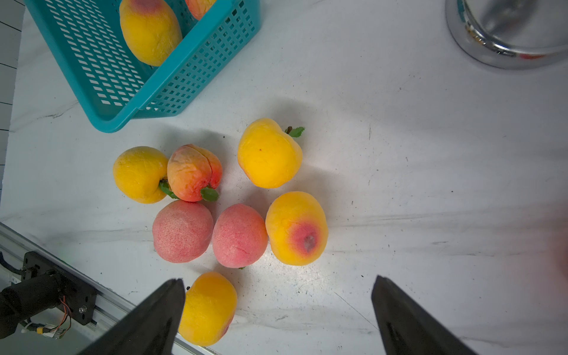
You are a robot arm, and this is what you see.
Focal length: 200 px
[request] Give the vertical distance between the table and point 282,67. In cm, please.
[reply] 0.0 centimetres
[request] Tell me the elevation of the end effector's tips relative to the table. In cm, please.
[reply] 18.4 centimetres
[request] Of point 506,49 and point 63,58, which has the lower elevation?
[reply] Point 506,49
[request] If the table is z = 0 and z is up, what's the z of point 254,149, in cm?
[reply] 6.9 centimetres
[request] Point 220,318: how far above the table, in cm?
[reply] 5.6 centimetres
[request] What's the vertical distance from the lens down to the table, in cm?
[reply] 27.4 centimetres
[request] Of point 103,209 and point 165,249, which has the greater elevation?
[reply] Point 165,249
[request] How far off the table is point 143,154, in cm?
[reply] 6.2 centimetres
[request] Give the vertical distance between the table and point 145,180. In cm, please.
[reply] 6.6 centimetres
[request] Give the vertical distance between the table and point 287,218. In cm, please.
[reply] 6.9 centimetres
